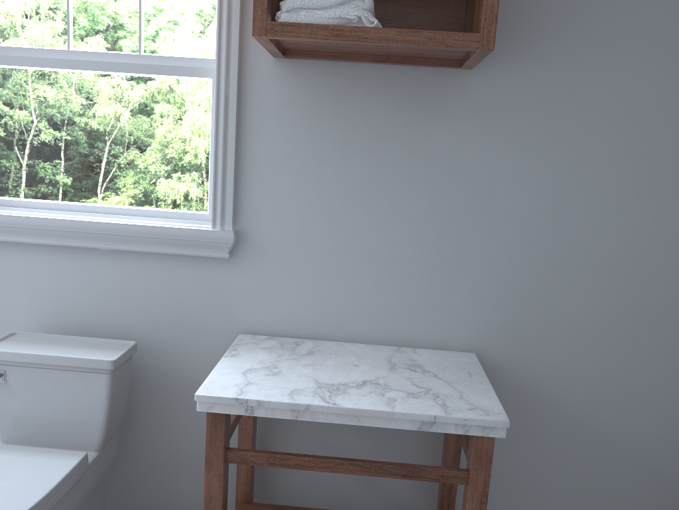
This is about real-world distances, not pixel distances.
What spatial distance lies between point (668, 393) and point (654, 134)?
35.0 inches

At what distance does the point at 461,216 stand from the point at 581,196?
0.40 m

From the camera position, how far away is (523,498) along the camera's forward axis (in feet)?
7.01

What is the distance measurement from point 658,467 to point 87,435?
197 cm

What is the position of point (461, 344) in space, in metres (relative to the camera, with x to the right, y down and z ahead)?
(0.43, 0.31, 2.06)

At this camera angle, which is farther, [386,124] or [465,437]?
[386,124]

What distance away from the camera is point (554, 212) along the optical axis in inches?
77.3

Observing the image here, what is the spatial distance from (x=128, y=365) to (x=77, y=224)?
0.51m

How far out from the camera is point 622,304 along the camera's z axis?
6.57 ft

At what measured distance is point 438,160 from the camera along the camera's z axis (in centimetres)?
196

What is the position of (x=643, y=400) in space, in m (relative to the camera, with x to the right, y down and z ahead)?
(1.06, 0.51, 2.05)

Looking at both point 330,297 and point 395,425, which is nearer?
point 395,425

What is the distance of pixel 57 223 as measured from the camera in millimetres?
2014

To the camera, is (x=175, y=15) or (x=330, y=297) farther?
(x=175, y=15)

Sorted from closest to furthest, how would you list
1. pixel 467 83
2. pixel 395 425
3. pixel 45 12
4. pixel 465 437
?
pixel 395 425 < pixel 465 437 < pixel 467 83 < pixel 45 12

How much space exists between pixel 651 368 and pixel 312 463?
4.07 ft

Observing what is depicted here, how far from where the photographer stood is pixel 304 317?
2.07 m

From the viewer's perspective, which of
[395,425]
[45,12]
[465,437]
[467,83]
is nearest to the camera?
[395,425]

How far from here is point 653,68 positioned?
1871mm

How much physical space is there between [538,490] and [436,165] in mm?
1229

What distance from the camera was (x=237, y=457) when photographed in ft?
5.31

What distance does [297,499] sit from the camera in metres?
2.19

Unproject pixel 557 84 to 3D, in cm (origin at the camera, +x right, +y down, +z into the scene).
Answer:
(70, -55, 190)
